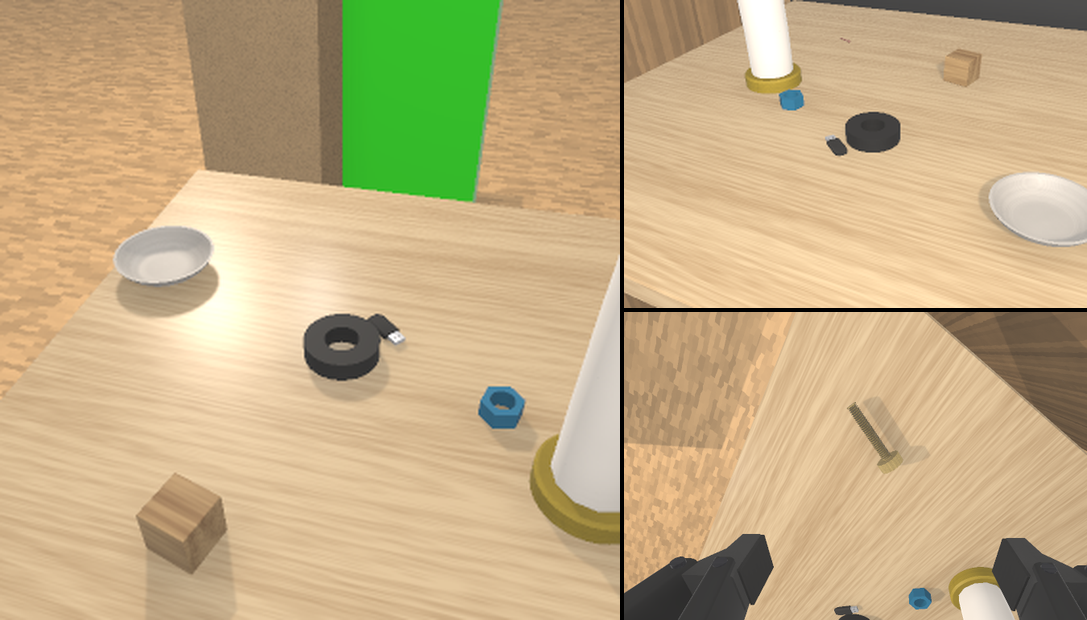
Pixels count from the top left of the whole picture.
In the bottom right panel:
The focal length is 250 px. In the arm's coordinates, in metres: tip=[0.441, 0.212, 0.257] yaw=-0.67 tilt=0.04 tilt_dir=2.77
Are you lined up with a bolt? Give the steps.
Bolt: pixel (887, 458)
Going straight down, the gripper lands at: (890, 428)
Error right in the picture: about -0.003 m
Error up in the picture: about -0.029 m
Picture right, in the arm's axes = (cos(yaw), sin(yaw)) = (cos(-0.67), sin(-0.67)) = (0.784, -0.621)
Picture up, in the arm's axes = (-sin(yaw), cos(yaw)) = (0.621, 0.784)
Move = error right * picture right + error up * picture up = -0.003 * (0.784, -0.621) + (-0.029) * (0.621, 0.784) = (-0.020, -0.021) m
New position = tip + move = (0.441, 0.212) + (-0.020, -0.021) = (0.421, 0.191) m
Length of the move = sqrt((-0.020)^2 + (-0.021)^2) = 0.029 m
Lined up (within 0.02 m)? 0.029 >= 0.02, so no
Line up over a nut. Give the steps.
Nut: pixel (919, 594)
Going straight down, the gripper lands at: (890, 428)
Error right in the picture: about 0.053 m
Error up in the picture: about -0.264 m
Picture right, in the arm's axes = (cos(yaw), sin(yaw)) = (cos(-0.67), sin(-0.67)) = (0.784, -0.621)
Picture up, in the arm's axes = (-sin(yaw), cos(yaw)) = (0.621, 0.784)
Move = error right * picture right + error up * picture up = 0.053 * (0.784, -0.621) + (-0.264) * (0.621, 0.784) = (-0.122, -0.240) m
New position = tip + move = (0.441, 0.212) + (-0.122, -0.240) = (0.319, -0.028) m
Length of the move = sqrt((-0.122)^2 + (-0.240)^2) = 0.269 m
Lined up before the move (within 0.02 m)? 0.269 >= 0.02, so no
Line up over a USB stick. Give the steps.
USB stick: pixel (845, 610)
Going straight down, the gripper lands at: (890, 428)
Error right in the picture: about -0.073 m
Error up in the picture: about -0.325 m
Picture right, in the arm's axes = (cos(yaw), sin(yaw)) = (cos(-0.67), sin(-0.67)) = (0.784, -0.621)
Picture up, in the arm's axes = (-sin(yaw), cos(yaw)) = (0.621, 0.784)
Move = error right * picture right + error up * picture up = -0.073 * (0.784, -0.621) + (-0.325) * (0.621, 0.784) = (-0.259, -0.209) m
New position = tip + move = (0.441, 0.212) + (-0.259, -0.209) = (0.182, 0.003) m
Length of the move = sqrt((-0.259)^2 + (-0.209)^2) = 0.333 m
Lined up before the move (within 0.02 m)? 0.333 >= 0.02, so no
